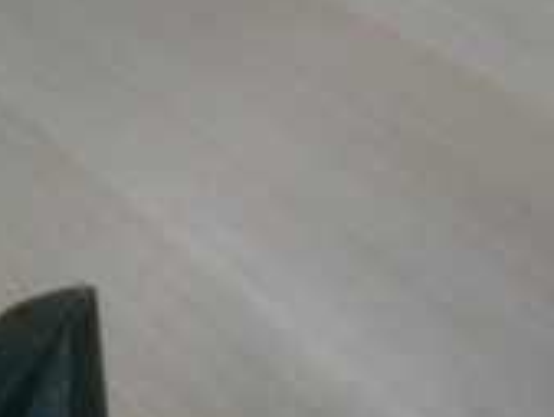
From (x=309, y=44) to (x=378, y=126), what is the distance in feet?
0.110

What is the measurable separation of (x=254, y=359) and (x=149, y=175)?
55mm

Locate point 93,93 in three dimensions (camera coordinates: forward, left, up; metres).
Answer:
(0.190, 0.047, 0.029)

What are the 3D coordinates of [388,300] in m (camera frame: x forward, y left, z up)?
(0.146, -0.023, -0.019)

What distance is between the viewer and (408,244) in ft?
0.502

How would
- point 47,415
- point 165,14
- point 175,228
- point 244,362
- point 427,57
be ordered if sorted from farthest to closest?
1. point 165,14
2. point 427,57
3. point 175,228
4. point 244,362
5. point 47,415

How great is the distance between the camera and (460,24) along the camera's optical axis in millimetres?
189

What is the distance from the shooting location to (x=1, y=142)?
0.184 meters

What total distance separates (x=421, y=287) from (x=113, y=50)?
107 millimetres

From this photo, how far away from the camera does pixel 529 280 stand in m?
0.144

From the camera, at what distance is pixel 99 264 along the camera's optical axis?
160mm

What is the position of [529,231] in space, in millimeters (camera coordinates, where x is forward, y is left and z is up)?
(151, -54, -5)

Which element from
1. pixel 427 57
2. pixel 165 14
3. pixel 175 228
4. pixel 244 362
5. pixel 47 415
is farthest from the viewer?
pixel 165 14

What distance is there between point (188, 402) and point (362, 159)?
0.068 metres

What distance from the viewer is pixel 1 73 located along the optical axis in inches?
7.82

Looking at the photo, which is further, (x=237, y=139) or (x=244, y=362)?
(x=237, y=139)

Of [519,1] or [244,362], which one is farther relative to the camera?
[519,1]

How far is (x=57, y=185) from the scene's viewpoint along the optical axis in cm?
17.4

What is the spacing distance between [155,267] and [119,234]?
0.013 m

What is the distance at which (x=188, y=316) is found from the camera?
14.9cm

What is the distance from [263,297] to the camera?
5.90 inches

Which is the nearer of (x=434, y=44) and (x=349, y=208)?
(x=349, y=208)

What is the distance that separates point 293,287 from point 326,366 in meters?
0.019
